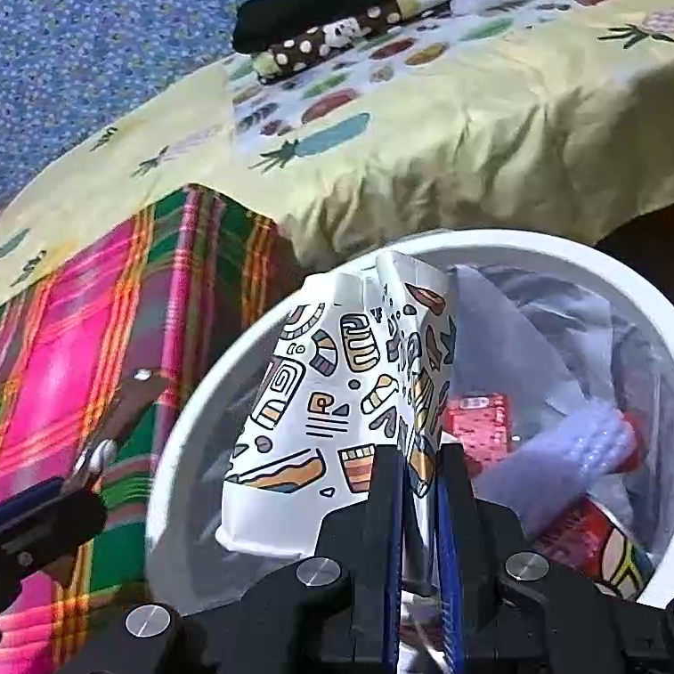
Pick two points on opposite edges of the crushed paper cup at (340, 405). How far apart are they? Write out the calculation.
True size ~ 4.8 cm
Opposite edges: (258, 394), (441, 419)
Size in pixels = sqrt((441 - 258)**2 + (419 - 394)**2) = 185 px
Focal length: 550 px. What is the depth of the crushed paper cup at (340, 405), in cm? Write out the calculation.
Distance = focal length * true size / size in pixels = 550 * 4.8 / 185 = 14.3 cm
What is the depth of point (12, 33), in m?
1.028
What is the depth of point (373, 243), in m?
0.584
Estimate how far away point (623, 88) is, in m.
0.518
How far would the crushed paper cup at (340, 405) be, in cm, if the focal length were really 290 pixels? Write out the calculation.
Distance = focal length * true size / size in pixels = 290 * 4.8 / 185 = 7.5 cm
